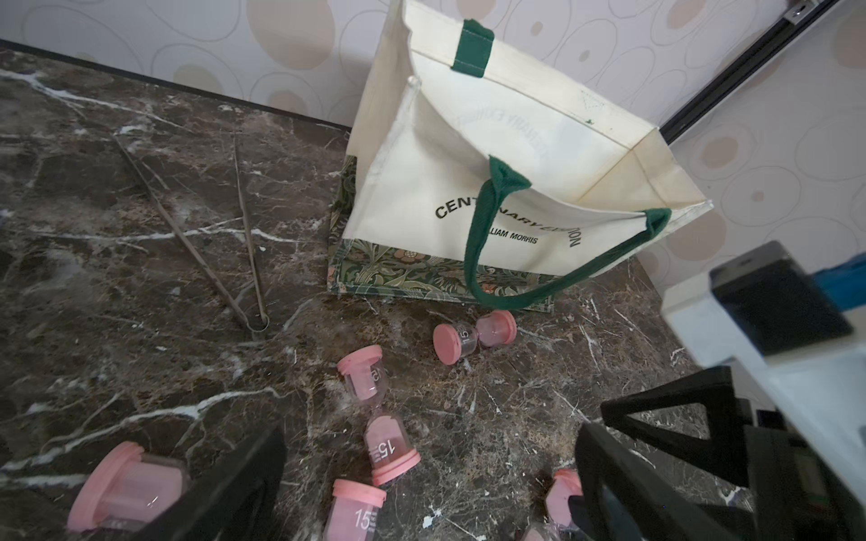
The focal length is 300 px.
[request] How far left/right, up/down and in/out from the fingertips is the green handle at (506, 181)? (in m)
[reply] Right 0.051 m, then up 0.046 m, then forward 0.139 m.
